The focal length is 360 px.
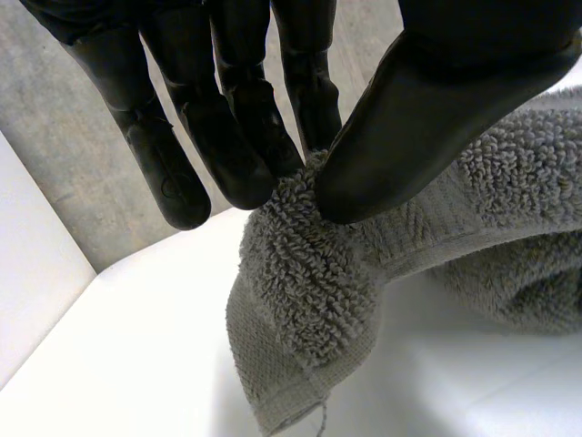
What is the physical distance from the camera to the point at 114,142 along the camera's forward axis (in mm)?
589

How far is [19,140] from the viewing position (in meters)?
0.563

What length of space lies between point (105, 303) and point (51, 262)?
0.443ft

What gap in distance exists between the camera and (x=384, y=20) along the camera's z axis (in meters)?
0.616

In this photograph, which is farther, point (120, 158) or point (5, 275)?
point (120, 158)

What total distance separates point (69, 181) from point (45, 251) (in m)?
0.132

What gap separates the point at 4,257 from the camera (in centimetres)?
44.4

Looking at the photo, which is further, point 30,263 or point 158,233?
point 158,233

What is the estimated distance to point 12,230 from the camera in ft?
1.566

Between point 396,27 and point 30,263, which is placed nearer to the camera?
point 30,263

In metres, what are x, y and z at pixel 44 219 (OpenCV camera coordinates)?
(-0.386, -0.003, 0.551)

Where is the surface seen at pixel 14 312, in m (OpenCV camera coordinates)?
(-0.334, 0.110, 0.425)

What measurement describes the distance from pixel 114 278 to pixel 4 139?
0.270m

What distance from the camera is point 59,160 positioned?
581 millimetres

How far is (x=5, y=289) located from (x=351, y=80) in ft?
1.958

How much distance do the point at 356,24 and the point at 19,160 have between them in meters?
0.594

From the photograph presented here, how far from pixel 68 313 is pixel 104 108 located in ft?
1.053

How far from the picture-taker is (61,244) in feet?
1.862

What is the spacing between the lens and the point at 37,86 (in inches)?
21.57

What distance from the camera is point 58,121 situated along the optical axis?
56.6cm

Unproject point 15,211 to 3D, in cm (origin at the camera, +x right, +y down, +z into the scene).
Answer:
(-38.9, -1.4, 49.6)
